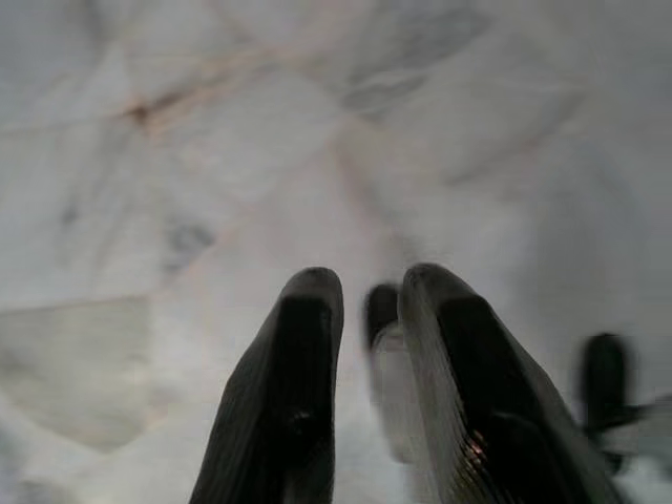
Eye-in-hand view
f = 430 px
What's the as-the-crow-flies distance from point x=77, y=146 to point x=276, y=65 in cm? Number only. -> 38.8
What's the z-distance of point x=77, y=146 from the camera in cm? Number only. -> 76.8
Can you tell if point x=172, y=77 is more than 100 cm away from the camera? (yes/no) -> no
